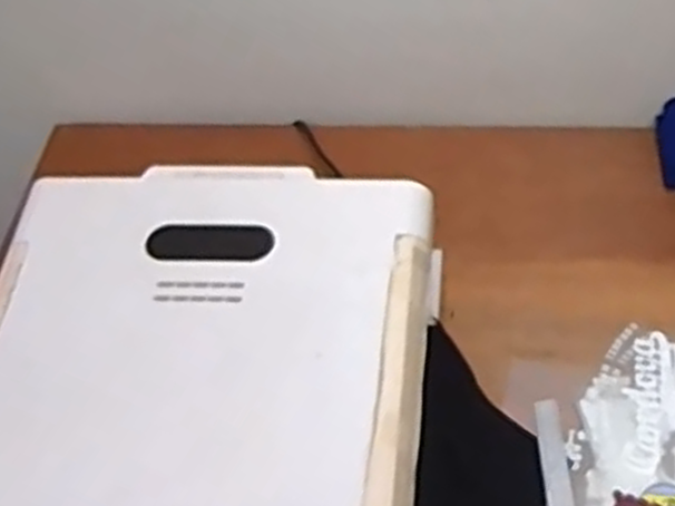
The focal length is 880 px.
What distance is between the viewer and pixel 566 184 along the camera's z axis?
1.092 metres

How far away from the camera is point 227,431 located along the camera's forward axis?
750 mm

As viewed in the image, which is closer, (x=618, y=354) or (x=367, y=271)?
(x=367, y=271)

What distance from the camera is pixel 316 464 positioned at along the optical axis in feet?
2.435

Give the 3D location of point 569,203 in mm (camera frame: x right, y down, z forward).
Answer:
(292, -62, 1077)

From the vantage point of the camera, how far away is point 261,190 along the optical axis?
0.909 meters

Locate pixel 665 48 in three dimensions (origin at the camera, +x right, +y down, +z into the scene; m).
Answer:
(0.402, -0.250, 1.050)

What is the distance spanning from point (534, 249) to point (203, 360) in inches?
17.45

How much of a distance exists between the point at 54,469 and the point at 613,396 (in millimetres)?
544

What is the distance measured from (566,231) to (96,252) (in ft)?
1.751

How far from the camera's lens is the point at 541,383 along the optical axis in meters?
0.921

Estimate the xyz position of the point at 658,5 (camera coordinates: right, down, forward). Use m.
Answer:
(0.379, -0.292, 1.015)

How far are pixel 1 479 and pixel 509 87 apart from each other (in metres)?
0.722

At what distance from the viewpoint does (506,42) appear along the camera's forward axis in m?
1.069

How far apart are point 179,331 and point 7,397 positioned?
0.153 metres

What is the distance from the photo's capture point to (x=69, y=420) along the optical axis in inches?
30.83

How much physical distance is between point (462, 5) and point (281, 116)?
0.298 metres

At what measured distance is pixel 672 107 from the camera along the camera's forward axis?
1.083 metres

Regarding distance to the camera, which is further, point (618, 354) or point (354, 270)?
point (618, 354)

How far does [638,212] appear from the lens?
1.053 meters
